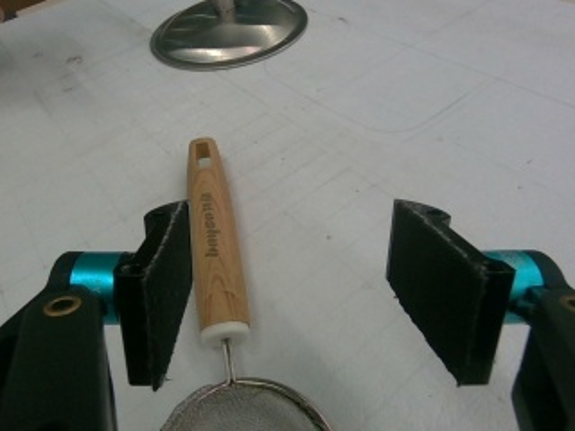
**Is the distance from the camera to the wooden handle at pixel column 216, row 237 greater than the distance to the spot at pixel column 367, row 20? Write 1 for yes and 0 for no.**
0

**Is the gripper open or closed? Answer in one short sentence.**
The gripper is open.

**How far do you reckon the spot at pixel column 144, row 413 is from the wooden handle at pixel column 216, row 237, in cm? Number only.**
7.7

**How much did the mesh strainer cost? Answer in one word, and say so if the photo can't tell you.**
Unknown

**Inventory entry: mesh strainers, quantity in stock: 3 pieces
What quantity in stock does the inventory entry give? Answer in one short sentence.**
The entry gives a quantity of 3 pieces.

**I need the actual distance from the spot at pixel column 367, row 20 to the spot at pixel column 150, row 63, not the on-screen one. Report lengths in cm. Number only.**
19.5

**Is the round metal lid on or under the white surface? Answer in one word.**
On

